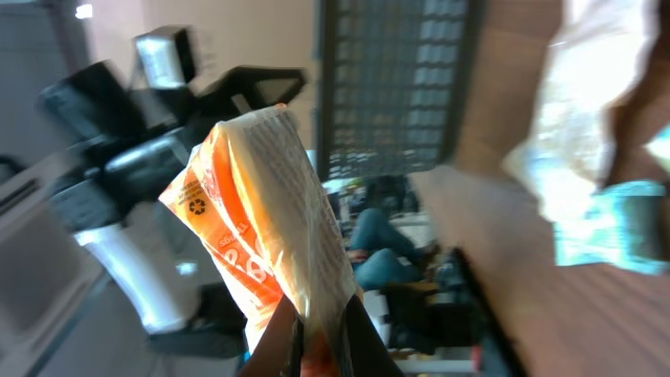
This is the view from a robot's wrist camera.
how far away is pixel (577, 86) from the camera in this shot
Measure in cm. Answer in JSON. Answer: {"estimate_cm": 29.7}
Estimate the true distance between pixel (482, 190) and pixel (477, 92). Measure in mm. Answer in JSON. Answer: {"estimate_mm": 167}
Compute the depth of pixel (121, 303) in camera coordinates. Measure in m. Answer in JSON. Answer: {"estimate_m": 3.858}
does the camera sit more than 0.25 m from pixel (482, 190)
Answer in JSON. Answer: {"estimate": true}
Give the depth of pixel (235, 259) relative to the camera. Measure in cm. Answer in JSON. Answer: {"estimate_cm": 10.3}
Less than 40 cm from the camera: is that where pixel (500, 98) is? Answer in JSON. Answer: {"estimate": false}
